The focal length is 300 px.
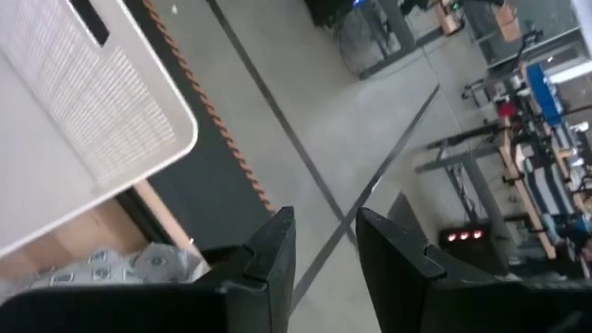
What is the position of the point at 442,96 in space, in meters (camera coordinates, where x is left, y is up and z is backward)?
(-2.108, 1.045, -4.456)

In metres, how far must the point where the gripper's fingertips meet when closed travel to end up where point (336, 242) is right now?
1.934

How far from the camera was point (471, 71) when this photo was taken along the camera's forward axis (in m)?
4.903

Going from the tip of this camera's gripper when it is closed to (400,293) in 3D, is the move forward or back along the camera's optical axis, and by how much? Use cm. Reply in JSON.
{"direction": "back", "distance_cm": 3.9}

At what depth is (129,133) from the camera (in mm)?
272

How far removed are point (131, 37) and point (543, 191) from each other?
3.509m

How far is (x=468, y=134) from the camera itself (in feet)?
10.758

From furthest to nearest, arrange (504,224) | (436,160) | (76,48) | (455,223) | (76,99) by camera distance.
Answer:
(455,223), (436,160), (504,224), (76,99), (76,48)

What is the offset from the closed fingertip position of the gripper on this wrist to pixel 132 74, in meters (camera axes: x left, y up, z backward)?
(0.144, 0.091, -0.125)

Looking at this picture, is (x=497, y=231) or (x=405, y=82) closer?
(x=497, y=231)

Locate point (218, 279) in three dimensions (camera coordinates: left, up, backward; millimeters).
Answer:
(16, -22, -58)

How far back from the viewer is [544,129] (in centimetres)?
302.4

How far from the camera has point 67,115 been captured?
31.3cm

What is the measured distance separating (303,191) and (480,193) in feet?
6.518

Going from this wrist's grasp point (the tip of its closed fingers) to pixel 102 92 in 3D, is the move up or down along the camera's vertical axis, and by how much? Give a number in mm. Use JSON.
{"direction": "up", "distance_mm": 85}

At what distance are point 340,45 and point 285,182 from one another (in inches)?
63.03

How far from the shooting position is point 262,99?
1.841m

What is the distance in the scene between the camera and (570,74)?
3.669m

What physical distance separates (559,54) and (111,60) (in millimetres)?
5003

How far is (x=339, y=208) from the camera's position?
6.886 ft

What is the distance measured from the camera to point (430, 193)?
3.271 meters

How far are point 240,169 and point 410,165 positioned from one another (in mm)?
2126

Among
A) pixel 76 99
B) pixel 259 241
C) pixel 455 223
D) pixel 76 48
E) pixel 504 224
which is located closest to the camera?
pixel 259 241

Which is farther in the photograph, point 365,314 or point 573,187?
point 573,187

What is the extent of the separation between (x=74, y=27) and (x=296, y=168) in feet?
5.454

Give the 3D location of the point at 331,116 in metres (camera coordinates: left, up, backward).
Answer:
(-0.235, 0.393, -2.338)
